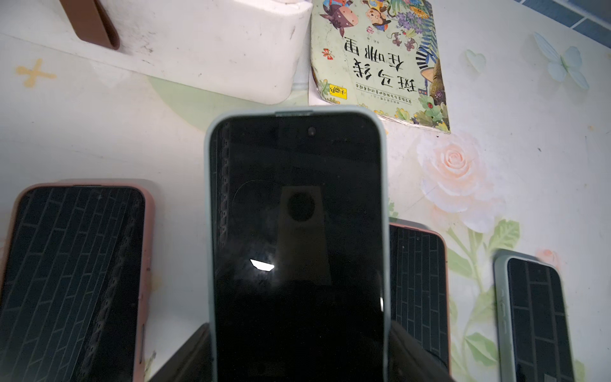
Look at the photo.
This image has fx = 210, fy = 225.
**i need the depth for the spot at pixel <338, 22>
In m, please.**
0.229 m

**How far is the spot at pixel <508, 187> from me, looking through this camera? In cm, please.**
24.8 cm

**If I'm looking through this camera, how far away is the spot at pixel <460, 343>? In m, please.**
0.191 m

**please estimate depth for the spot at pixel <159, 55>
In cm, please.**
15.8 cm

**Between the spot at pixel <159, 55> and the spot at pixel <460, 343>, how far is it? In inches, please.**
13.1 in

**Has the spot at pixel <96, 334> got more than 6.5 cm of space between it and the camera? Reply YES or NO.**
YES

